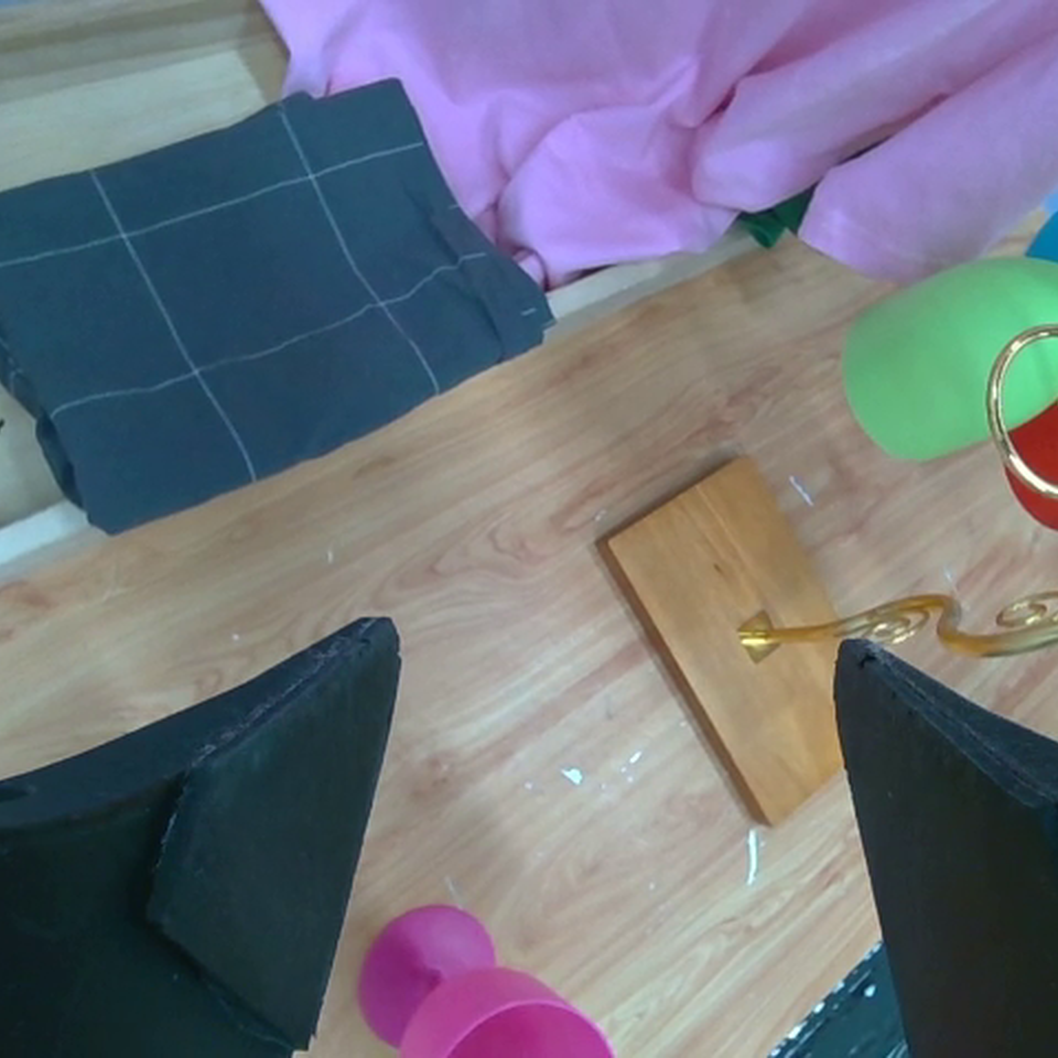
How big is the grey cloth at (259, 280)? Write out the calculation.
True span ≈ 23.8 cm
Endpoints: (3, 382), (454, 204)
Apparent span = √((454 - 3)² + (382 - 204)²) = 485 px
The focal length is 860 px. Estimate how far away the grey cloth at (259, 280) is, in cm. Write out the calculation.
Distance from the camera = focal length × true span / apparent span = 860 × 23.8 / 485 = 42.2 cm
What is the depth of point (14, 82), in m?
0.42
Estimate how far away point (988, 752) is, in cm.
9.1
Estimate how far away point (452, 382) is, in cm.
43.8
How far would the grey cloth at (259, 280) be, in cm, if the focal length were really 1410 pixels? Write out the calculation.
Distance from the camera = focal length × true span / apparent span = 1410 × 23.8 / 485 = 69.2 cm
